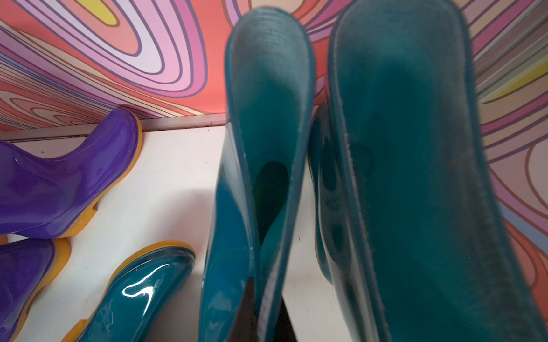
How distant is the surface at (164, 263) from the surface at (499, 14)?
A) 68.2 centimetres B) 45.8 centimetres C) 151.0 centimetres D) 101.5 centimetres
B) 45.8 centimetres
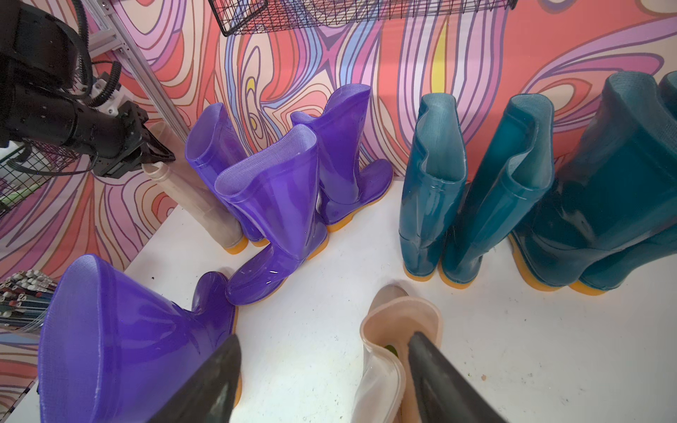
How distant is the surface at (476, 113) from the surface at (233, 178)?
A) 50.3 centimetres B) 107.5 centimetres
A) 50.3 centimetres
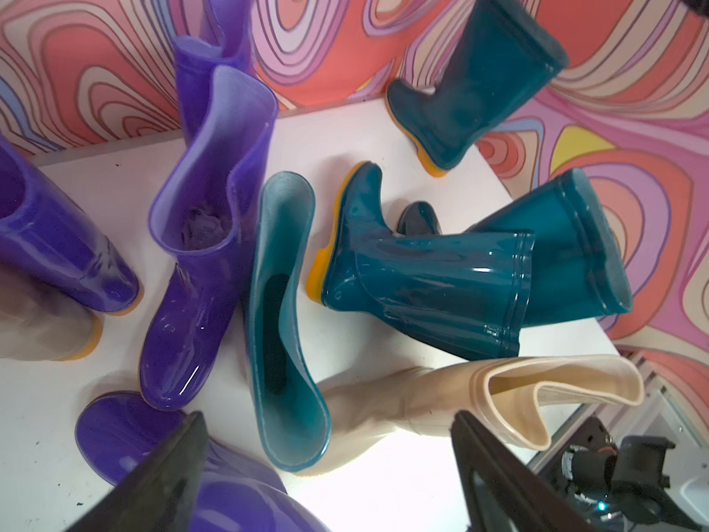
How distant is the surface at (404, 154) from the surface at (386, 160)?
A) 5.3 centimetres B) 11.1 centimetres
A) 5.3 centimetres
